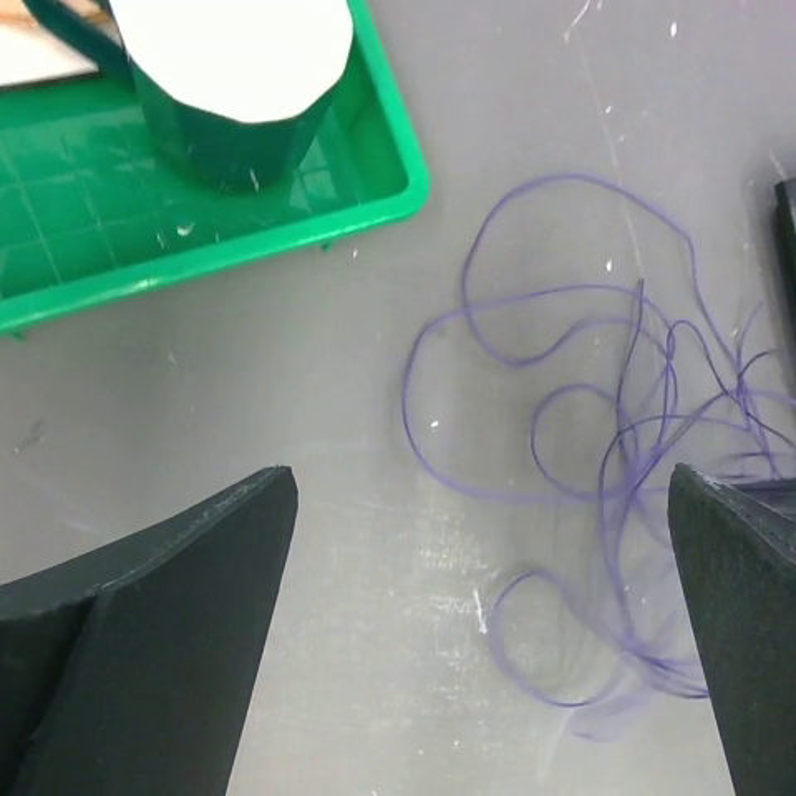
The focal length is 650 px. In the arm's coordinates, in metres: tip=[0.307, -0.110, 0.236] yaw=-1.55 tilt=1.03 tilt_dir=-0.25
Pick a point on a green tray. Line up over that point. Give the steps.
Green tray: at (60, 214)
Where the gripper would land: (318, 474)
Error right in the image: about -0.127 m
Error up in the image: about 0.127 m
Image right, in the arm's axes = (cos(yaw), sin(yaw)) = (cos(-1.55), sin(-1.55)) = (0.021, -1.000)
Image up, in the arm's axes = (-sin(yaw), cos(yaw)) = (1.000, 0.021)
Move = error right * image right + error up * image up = -0.127 * (0.021, -1.000) + 0.127 * (1.000, 0.021) = (0.124, 0.130) m
Goal = tip + move = (0.307, -0.110) + (0.124, 0.130) = (0.431, 0.020) m
Length of the move = sqrt(0.124^2 + 0.130^2) = 0.180 m
Lined up before the move (within 0.02 m)? 0.180 >= 0.02, so no
